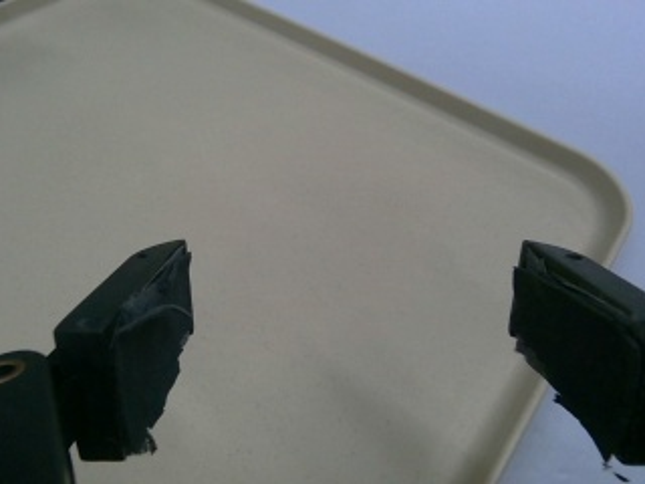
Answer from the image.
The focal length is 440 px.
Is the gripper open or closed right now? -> It's open.
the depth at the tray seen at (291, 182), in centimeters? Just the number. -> 21.3
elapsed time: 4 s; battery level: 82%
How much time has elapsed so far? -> The elapsed time is 4 seconds.
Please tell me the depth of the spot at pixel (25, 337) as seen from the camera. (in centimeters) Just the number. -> 16.7
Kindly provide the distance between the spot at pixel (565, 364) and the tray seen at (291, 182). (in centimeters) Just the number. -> 15.4
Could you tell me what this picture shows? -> Two dark gripper fingers with worn, tattered pads are held over an empty beige tray with a raised rim on a pale surface.
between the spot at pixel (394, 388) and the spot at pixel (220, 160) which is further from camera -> spot at pixel (220, 160)
